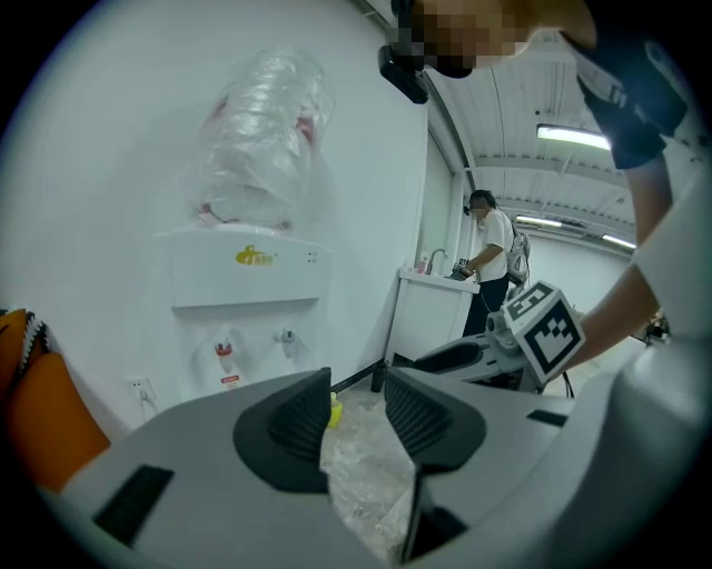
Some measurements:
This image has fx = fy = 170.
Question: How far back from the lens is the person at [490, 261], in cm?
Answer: 107.4 cm

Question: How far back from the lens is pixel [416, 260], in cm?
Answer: 143.4 cm

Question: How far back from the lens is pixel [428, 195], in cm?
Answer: 170.0 cm

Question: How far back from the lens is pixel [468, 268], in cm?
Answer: 117.6 cm

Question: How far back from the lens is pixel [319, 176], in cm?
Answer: 57.0 cm

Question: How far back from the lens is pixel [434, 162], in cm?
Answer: 172.3 cm

